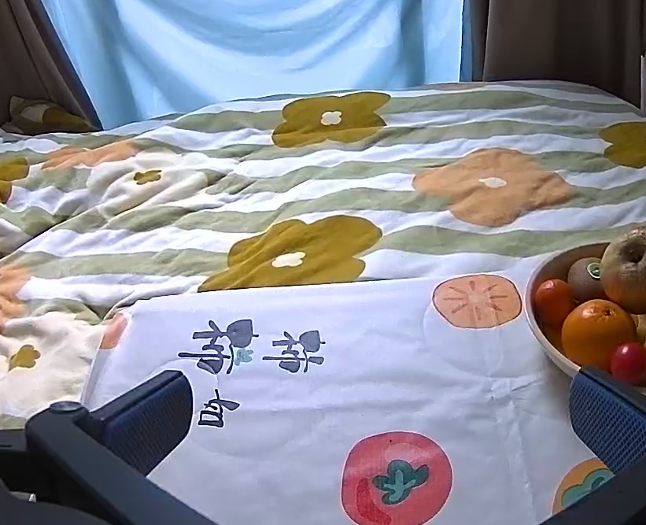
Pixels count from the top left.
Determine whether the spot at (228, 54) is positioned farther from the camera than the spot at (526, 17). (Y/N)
Y

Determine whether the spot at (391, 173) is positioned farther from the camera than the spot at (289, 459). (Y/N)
Y

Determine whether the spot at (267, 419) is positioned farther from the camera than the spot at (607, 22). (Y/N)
N

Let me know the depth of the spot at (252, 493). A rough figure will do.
approx. 39 centimetres

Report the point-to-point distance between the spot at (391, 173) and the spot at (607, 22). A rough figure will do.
approx. 93 centimetres

